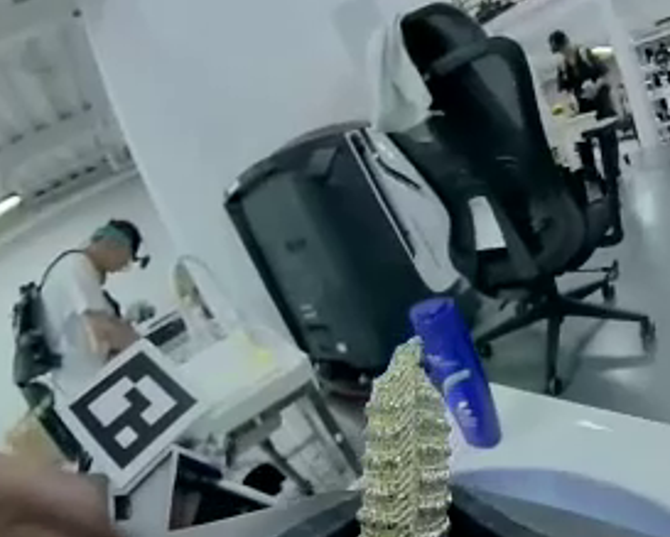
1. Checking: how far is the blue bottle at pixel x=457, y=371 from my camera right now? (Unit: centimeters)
Roughly 33.3 centimeters from the viewpoint.
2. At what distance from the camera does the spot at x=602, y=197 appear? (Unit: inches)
37.2 inches, roughly.
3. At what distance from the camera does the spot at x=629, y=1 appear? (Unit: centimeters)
About 323.4 centimeters.
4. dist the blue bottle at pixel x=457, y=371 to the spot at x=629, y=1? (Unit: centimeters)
Best guess: 570.7 centimeters.
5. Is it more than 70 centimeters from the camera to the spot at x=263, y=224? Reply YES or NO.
YES
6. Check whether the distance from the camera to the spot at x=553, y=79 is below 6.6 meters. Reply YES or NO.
YES
